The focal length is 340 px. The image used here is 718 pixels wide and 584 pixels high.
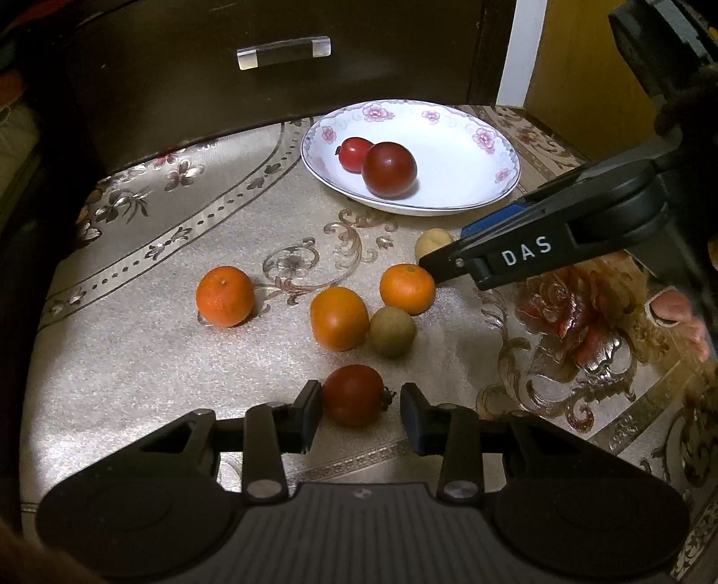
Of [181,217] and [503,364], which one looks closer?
[503,364]

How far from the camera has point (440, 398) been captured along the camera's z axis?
0.547 ft

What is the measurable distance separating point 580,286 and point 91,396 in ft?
1.12

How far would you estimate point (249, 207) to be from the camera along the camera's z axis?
24.9 centimetres

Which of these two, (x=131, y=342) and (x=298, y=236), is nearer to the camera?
(x=131, y=342)

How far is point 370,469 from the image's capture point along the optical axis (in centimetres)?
14.7

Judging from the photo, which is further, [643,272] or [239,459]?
[643,272]

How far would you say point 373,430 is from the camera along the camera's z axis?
0.16m

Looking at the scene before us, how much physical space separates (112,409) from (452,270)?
215 mm

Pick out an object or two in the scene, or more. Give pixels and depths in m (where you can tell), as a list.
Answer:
- yellowish fruit (432,241)
- clear handle (283,52)
- white floral plate (467,189): 0.253 m
- yellow panel (584,68): 0.519 m
- small greenish fruit (391,331): 0.170 m

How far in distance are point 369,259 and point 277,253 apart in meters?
0.06

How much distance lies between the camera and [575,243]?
3.62 inches

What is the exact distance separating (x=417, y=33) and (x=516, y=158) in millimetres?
187

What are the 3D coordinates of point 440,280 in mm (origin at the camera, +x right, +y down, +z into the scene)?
(47, -18, 193)

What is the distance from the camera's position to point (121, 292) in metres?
0.20

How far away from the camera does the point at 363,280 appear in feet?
0.69

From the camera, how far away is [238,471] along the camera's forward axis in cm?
14.1

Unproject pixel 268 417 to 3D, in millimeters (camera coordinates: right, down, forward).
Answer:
(-27, 31, 91)
